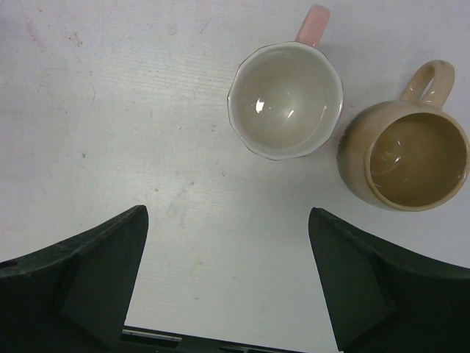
Relative to the handle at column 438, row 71, is steering to the right a move toward or away from it? Toward.
Suppose the planner mirrors the frame horizontally. Which side, right or left, holds the tan mug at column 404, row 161? Left.
